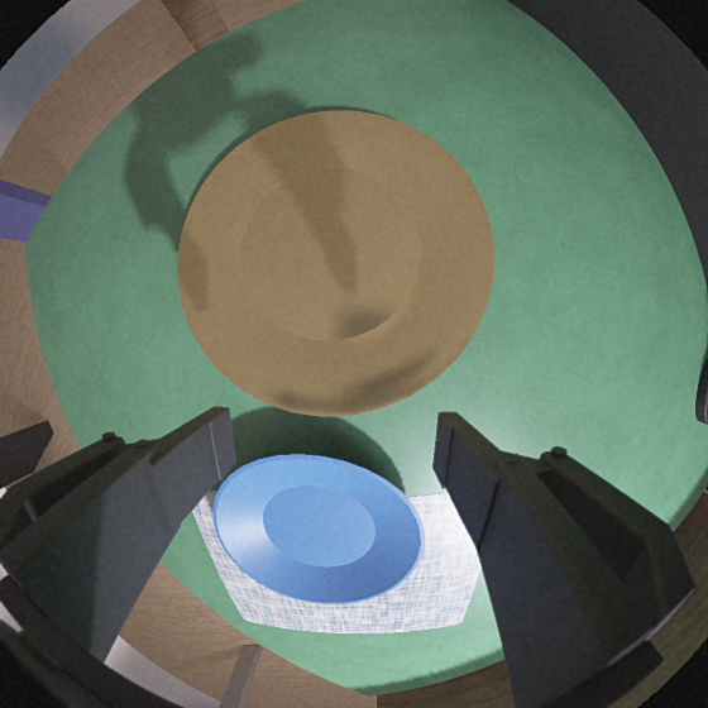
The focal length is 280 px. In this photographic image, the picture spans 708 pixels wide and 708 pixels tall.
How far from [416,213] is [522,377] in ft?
0.419

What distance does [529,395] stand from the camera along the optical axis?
168mm

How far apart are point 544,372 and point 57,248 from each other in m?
0.481

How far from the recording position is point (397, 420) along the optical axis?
6.84 inches

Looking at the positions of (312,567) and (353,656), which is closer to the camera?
(312,567)

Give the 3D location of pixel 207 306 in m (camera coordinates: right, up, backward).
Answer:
(-0.091, 0.030, -0.158)

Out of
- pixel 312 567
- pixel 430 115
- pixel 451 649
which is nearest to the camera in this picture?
pixel 430 115

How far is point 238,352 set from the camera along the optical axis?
16.0 cm

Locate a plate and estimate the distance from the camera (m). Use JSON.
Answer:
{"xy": [335, 263], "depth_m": 0.161}

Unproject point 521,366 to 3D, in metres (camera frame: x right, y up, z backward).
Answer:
(0.112, -0.008, -0.167)

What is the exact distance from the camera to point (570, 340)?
0.534 feet

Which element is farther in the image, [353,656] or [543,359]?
[353,656]

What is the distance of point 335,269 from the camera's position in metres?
0.161

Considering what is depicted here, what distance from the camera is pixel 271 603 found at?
202 mm

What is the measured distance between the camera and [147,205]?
0.164m

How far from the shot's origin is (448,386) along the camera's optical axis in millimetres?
170

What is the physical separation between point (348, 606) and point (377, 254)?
30.7cm

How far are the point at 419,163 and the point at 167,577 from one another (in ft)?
6.299
